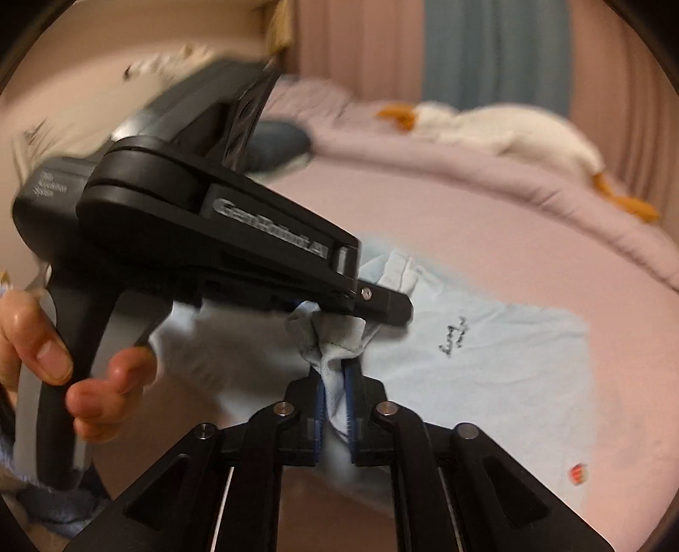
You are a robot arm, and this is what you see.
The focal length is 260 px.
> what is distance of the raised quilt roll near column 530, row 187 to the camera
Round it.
I'd say 0.37 m.
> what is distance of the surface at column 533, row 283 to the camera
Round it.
I'd say 0.24 m.
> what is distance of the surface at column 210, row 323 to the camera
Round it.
I'd say 0.18 m.
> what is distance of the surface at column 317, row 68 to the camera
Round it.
I'd say 0.97 m.
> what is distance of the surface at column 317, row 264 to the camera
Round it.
I'd say 0.09 m.
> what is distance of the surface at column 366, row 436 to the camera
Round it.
I'd say 0.07 m.
